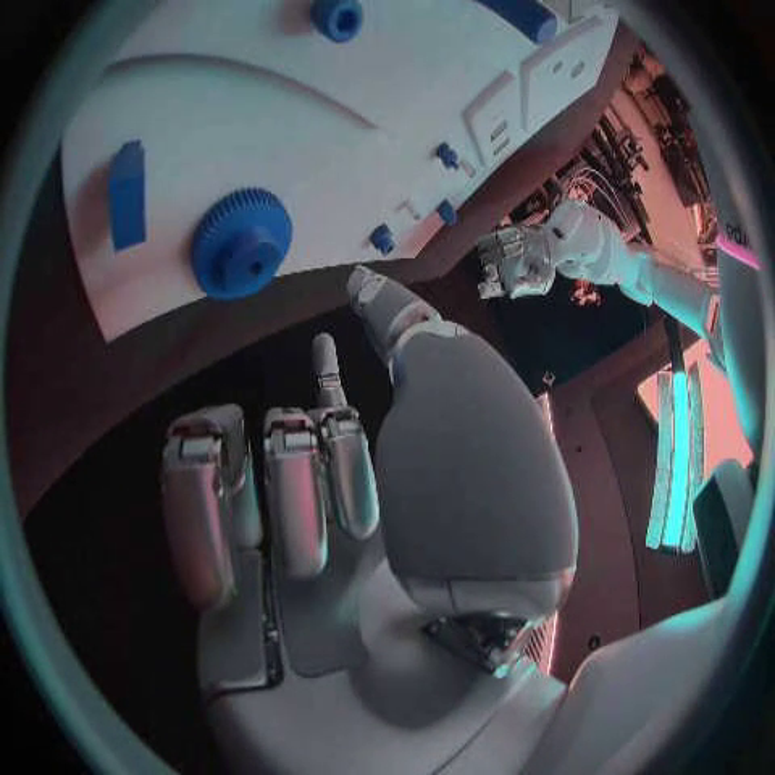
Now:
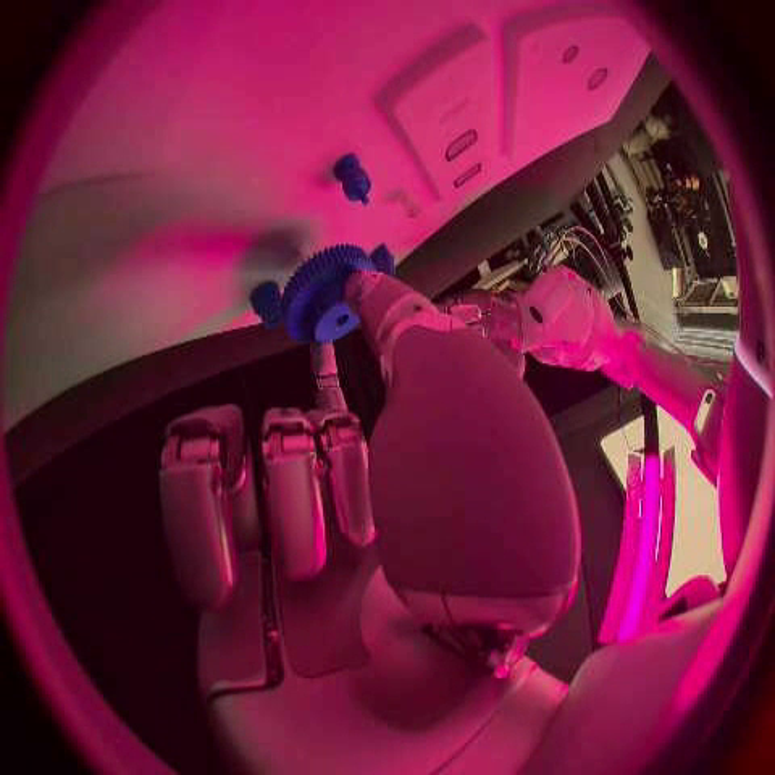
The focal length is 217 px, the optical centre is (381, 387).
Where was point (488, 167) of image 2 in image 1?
[513, 139]
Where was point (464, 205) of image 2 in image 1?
[497, 167]
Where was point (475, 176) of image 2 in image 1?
[506, 146]
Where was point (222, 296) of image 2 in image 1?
[359, 229]
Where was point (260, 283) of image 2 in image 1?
[381, 224]
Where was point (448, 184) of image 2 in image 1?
[490, 155]
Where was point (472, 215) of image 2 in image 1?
[502, 174]
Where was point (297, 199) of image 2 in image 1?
[417, 167]
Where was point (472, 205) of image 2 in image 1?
[502, 166]
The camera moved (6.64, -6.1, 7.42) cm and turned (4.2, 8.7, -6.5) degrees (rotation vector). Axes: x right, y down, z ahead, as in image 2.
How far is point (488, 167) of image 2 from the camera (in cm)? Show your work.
Match in image 1: (513, 139)
Lens distortion: too large to triangulate
Depth ≈ 12.7 cm
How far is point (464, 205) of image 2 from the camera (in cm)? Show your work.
Match in image 1: (497, 167)
Lens distortion: too large to triangulate
Depth ≈ 18.8 cm
